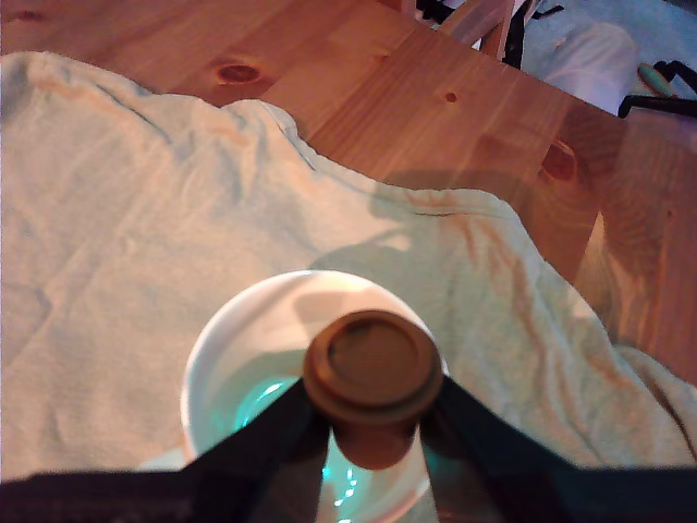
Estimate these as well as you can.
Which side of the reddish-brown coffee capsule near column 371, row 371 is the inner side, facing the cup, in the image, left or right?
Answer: left
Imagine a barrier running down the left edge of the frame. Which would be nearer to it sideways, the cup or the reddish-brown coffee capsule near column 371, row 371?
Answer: the cup
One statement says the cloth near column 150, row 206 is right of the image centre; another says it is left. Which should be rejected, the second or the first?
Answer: the first
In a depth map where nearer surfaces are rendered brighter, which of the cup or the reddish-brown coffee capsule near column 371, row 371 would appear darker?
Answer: the cup
